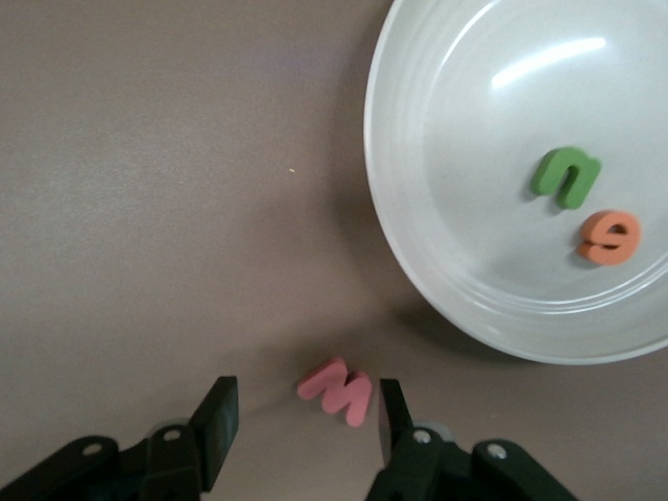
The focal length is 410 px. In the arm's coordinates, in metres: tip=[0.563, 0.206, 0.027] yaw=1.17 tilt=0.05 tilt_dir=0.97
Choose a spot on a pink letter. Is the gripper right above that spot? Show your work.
Pink letter: pixel (336, 390)
Where the gripper would land: (310, 372)
Error right in the image ≈ 0.012 m
Error up in the image ≈ -0.009 m
Image right, in the arm's axes = (cos(yaw), sin(yaw)) = (cos(1.17), sin(1.17)) = (0.390, 0.921)
Image up, in the arm's axes = (-sin(yaw), cos(yaw)) = (-0.921, 0.390)
Move = error right × image right + error up × image up = 0.012 × (0.390, 0.921) + (-0.009) × (-0.921, 0.390) = (0.013, 0.008) m
New position = tip + move = (0.563, 0.206) + (0.013, 0.008) = (0.576, 0.214) m
Distance to move = √(0.013² + 0.008²) = 0.015 m
Lined up (within 0.02 m)? 0.015 < 0.02, so yes
